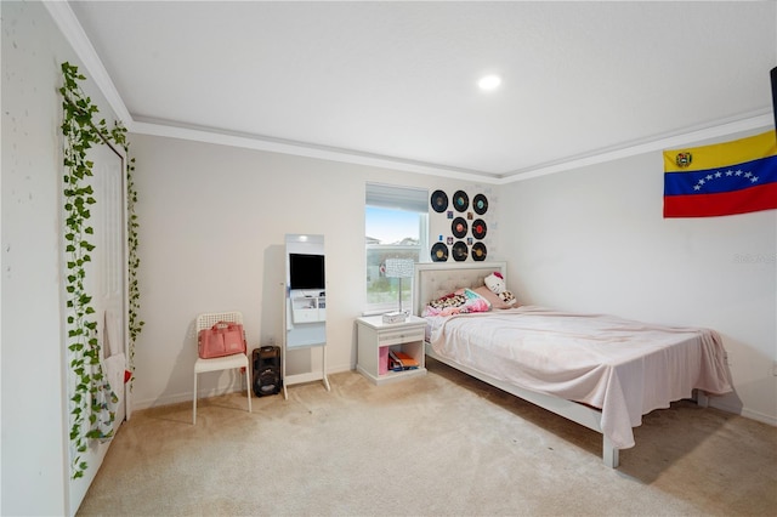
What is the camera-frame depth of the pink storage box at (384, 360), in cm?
367.8
